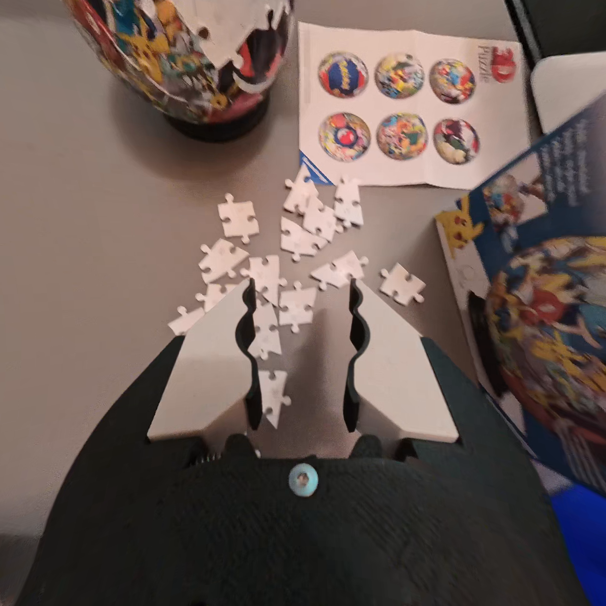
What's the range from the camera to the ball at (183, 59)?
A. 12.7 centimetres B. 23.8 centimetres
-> A
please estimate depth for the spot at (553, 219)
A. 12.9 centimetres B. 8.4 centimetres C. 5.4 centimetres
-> A
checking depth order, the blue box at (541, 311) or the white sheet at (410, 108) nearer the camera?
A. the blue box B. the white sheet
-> A
